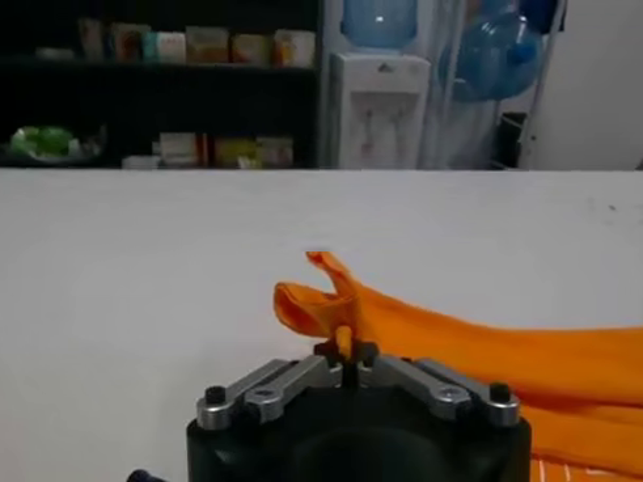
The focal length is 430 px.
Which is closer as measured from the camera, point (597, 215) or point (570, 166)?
point (597, 215)

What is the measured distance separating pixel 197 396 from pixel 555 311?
29.0 cm

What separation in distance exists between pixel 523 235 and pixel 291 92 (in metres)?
1.43

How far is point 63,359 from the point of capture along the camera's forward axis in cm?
29.1

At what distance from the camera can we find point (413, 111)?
4.886ft

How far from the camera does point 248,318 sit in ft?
1.11

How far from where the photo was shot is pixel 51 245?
1.403 feet

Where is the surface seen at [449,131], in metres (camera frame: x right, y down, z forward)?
(0.564, -0.479, 1.905)

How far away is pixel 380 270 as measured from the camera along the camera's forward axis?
1.339 ft

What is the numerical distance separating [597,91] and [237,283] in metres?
2.11

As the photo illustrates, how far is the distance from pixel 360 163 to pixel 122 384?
1366mm

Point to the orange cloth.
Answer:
(343, 338)

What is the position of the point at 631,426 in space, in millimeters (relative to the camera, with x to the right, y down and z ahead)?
(185, 110, 253)

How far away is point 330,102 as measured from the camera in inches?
62.75

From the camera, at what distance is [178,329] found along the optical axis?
0.32m

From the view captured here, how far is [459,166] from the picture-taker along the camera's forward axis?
6.491ft

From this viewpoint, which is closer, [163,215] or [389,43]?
[163,215]

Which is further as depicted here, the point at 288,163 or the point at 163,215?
the point at 288,163
